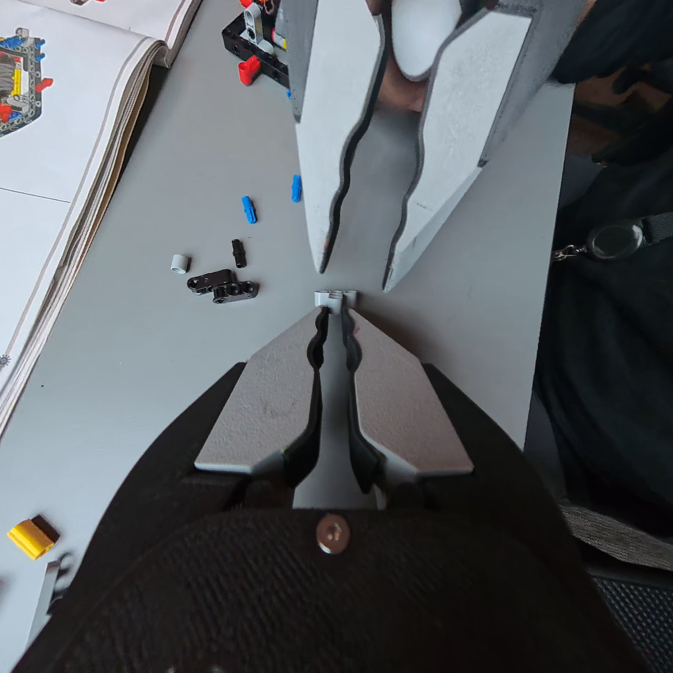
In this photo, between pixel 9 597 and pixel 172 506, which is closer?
pixel 172 506

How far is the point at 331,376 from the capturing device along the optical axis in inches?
6.04

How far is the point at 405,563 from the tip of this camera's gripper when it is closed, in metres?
0.119

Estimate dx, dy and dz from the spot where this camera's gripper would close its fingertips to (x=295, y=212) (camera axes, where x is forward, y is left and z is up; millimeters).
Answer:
(21, 25, 61)

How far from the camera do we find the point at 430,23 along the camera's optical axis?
0.354 ft

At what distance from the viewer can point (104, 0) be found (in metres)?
0.188

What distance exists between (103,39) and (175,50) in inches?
1.55

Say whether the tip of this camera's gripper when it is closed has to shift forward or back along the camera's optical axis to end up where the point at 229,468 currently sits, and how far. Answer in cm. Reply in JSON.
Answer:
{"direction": "back", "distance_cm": 8.8}

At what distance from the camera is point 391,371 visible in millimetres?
91

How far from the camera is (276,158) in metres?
0.181

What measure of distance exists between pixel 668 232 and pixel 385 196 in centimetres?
18.5

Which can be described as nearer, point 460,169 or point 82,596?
point 82,596

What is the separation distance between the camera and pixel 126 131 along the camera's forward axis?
167mm

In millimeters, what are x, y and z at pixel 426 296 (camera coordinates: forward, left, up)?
(169, -54, 24)

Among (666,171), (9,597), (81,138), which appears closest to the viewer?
(9,597)

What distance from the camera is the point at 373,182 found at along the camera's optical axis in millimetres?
183

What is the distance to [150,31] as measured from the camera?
7.31 inches

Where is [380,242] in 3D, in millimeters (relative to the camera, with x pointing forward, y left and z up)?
(174, -27, 58)

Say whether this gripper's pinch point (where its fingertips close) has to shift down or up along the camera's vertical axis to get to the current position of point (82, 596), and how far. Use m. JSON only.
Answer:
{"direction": "down", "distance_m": 0.057}

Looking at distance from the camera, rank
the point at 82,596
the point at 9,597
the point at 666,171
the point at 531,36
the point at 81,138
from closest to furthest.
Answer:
the point at 82,596 < the point at 531,36 < the point at 9,597 < the point at 81,138 < the point at 666,171

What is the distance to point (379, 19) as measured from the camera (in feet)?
0.312

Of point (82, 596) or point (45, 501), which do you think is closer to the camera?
point (82, 596)

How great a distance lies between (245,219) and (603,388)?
0.928ft

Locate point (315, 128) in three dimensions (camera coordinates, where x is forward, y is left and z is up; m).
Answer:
(0.113, 0.008, 0.083)

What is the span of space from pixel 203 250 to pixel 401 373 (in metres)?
0.136

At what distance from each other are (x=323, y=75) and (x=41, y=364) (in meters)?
0.184
